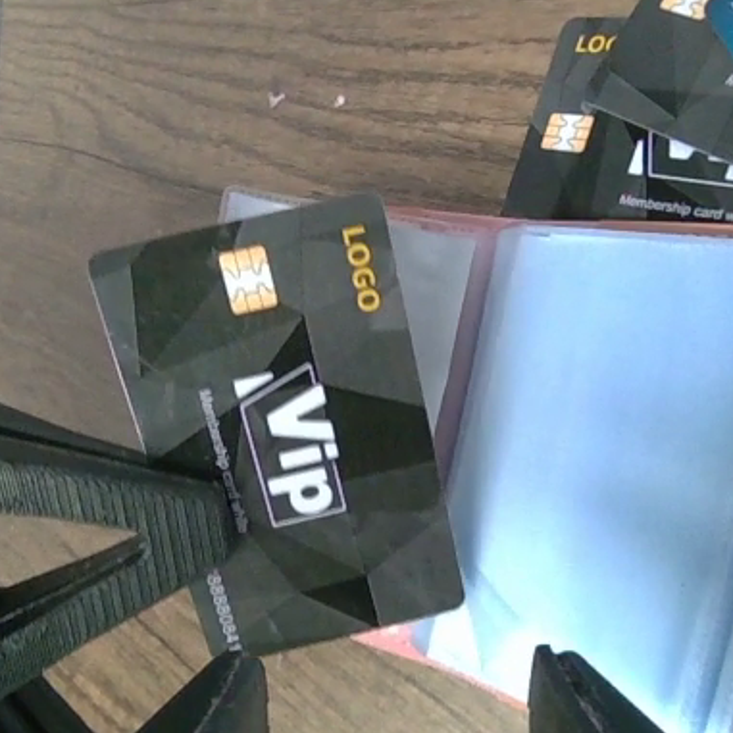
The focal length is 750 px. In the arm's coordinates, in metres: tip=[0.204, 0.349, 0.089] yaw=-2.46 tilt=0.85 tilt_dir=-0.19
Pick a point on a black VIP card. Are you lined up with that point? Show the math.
Black VIP card: pixel (283, 445)
Going straight down, the gripper lands at: (584, 651)
Error right in the image ≈ -0.040 m
Error up in the image ≈ 0.038 m
Image right, in the arm's axes = (cos(yaw), sin(yaw)) = (cos(-2.46), sin(-2.46)) = (-0.777, -0.630)
Image up, in the arm's axes = (-sin(yaw), cos(yaw)) = (0.630, -0.777)
Move = error right × image right + error up × image up = -0.040 × (-0.777, -0.630) + 0.038 × (0.630, -0.777) = (0.055, -0.004) m
Target = tip + move = (0.204, 0.349) + (0.055, -0.004) = (0.259, 0.345) m
Distance to move = √(0.055² + (-0.004)²) = 0.055 m
Lined up (within 0.02 m)? 0.055 ≥ 0.02, so no
